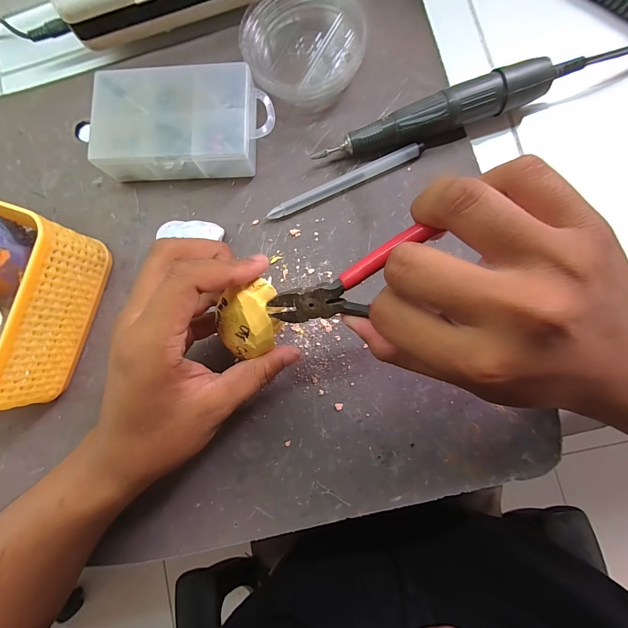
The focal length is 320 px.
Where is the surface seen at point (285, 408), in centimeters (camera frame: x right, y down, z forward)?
(-2.1, 6.9, 23.5)

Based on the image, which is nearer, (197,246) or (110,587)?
(197,246)

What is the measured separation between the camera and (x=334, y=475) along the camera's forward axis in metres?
0.23

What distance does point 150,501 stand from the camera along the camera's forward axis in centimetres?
23.3

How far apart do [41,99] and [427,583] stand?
1.792 feet

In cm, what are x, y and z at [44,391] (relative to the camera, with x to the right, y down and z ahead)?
(-19.3, 5.5, 22.8)

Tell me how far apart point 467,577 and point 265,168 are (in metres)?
0.39

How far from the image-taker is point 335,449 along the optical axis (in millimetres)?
230

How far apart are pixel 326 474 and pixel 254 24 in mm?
337

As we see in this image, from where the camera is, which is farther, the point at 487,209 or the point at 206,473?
the point at 206,473

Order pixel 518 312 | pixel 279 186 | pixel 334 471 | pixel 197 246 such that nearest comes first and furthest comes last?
pixel 518 312, pixel 197 246, pixel 334 471, pixel 279 186

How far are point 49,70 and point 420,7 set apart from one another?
323mm

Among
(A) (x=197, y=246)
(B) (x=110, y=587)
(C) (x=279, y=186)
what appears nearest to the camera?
(A) (x=197, y=246)

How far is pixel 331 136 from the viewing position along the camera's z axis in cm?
25.2

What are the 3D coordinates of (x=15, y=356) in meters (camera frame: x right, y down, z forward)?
(-0.185, 0.027, 0.198)

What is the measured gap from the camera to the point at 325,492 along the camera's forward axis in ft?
0.75

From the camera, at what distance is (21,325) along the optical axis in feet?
0.64

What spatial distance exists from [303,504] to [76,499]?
13.8 cm

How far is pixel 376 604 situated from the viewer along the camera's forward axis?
281 mm

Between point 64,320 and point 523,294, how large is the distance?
274 millimetres

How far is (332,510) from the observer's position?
22.7 centimetres

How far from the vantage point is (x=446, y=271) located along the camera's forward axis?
11.8 centimetres

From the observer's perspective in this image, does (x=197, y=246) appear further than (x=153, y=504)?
No
